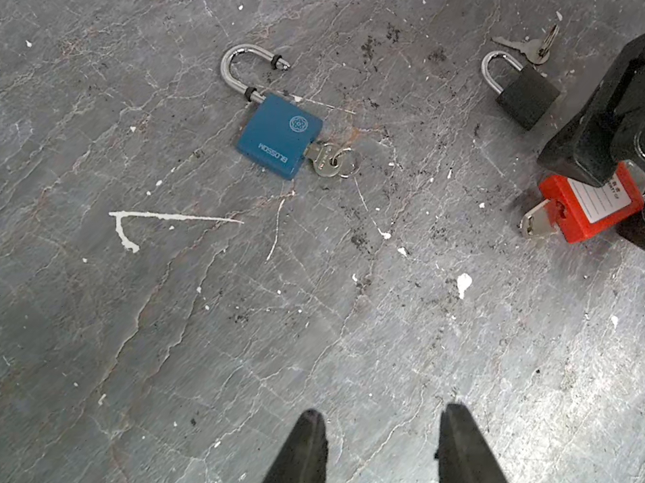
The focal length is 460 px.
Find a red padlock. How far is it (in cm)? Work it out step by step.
Location: (589, 209)
Opposite edges: (548, 214), (635, 185)
Span in pixels = √((635 - 548)² + (214 - 185)²) = 92 px
True span ≈ 5.0 cm
Depth = focal length × true span / span in pixels = 460 × 5.0 / 92 = 25.0 cm
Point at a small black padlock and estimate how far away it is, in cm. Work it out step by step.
Location: (526, 99)
Opposite edges: (483, 59), (545, 112)
Span in pixels = √((545 - 483)² + (112 - 59)²) = 82 px
True span ≈ 5.2 cm
Depth = focal length × true span / span in pixels = 460 × 5.2 / 82 = 29.2 cm
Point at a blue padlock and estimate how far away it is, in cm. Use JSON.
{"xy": [278, 136], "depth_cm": 25.2}
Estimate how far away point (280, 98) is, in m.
0.259
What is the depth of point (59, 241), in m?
0.237
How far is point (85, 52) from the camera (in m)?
0.267
